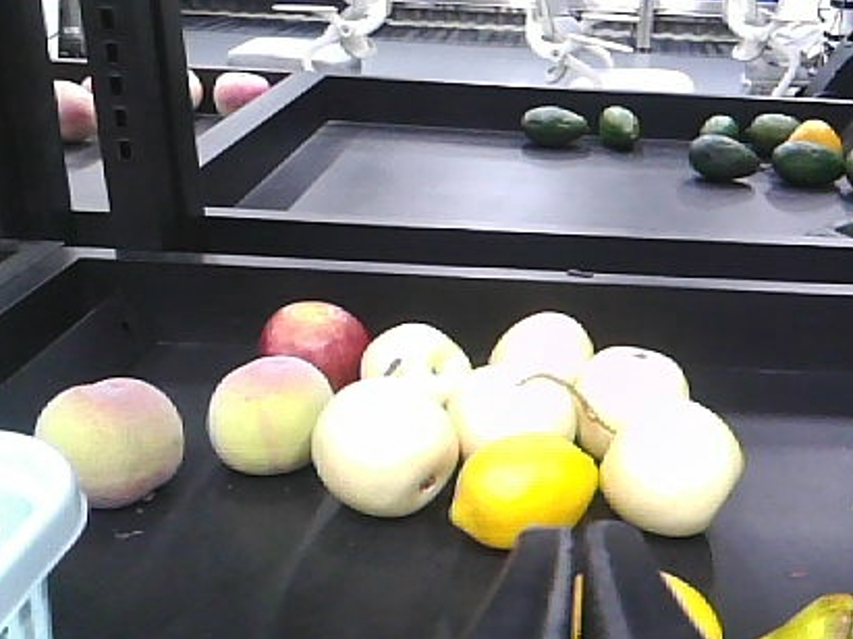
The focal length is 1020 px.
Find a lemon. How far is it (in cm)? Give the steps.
Pixel: (528, 480)
Edge pixels: (450, 513), (592, 461)
Apparent size = √((592 - 450)² + (513 - 461)²) = 151 px
True size ≈ 8.7 cm
Distance from the camera = focal length · true size / apparent size = 1020 · 8.7 / 151 = 58.8 cm
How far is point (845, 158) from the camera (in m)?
1.399
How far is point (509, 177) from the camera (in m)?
1.323
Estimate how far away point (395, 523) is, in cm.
62.1
